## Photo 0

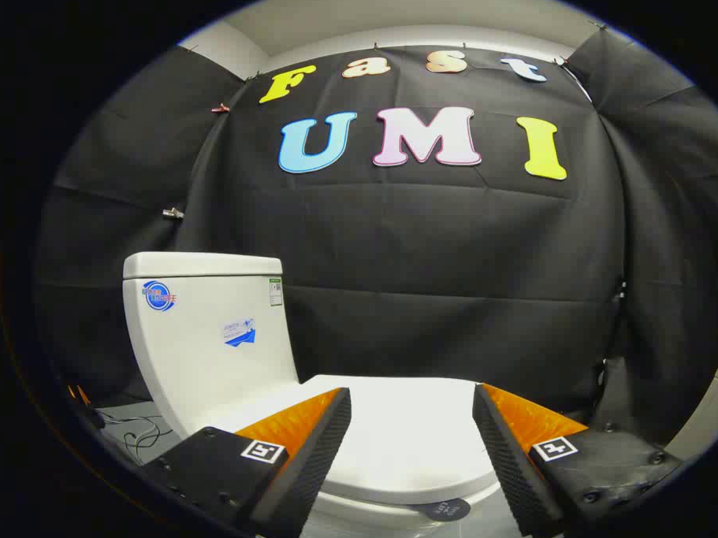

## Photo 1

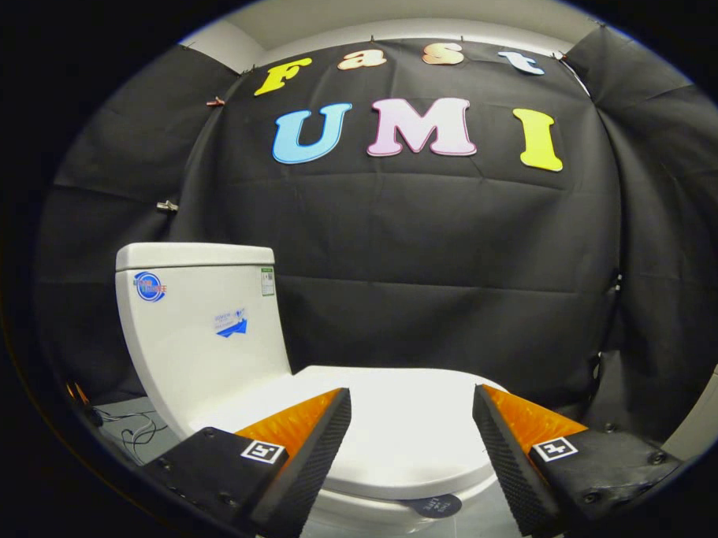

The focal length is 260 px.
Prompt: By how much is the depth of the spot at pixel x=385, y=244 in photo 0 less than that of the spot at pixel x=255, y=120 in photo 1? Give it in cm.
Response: 12.9 cm

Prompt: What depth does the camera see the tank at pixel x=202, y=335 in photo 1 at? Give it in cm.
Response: 35.8 cm

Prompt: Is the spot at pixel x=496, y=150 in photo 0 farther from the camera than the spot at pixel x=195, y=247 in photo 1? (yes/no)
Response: yes

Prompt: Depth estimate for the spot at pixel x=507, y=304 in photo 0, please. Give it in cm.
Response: 67.4 cm

